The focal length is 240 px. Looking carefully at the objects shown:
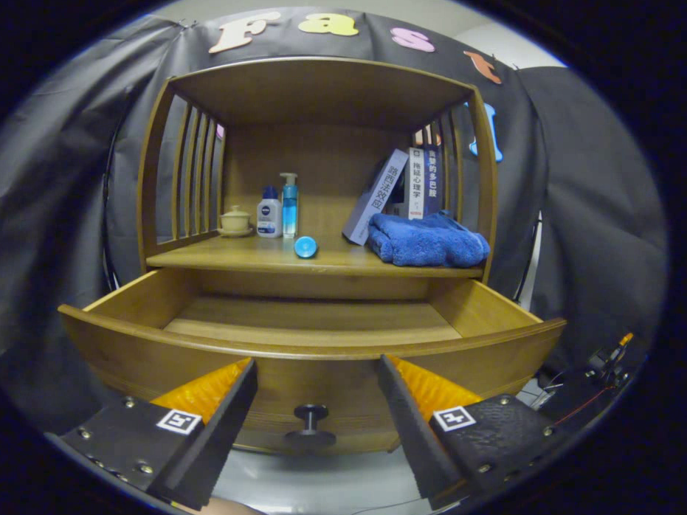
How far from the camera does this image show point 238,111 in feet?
1.486

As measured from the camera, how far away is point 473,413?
2.53 inches

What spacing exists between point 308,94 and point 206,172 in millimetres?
317

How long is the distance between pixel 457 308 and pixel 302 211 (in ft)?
1.557

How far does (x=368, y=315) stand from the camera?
1.407 feet

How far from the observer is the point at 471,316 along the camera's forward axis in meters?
0.331

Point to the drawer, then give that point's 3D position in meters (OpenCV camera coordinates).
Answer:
(315,330), at (-0.043, 0.132, 0.361)

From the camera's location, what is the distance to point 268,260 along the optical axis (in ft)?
1.076

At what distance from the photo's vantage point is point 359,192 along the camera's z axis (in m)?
0.649

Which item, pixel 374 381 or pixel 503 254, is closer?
pixel 374 381

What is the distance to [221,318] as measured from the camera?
0.363 meters

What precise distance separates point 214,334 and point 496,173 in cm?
52.8

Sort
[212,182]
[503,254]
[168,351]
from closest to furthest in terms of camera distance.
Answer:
[168,351], [212,182], [503,254]

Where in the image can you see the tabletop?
[256,254]

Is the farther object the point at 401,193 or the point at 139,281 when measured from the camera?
the point at 401,193

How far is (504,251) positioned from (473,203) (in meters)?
0.262

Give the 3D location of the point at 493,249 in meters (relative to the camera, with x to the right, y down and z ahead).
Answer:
(0.236, -0.019, 0.328)

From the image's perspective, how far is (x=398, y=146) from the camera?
628 mm

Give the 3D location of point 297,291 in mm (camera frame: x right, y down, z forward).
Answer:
(-93, 77, 474)
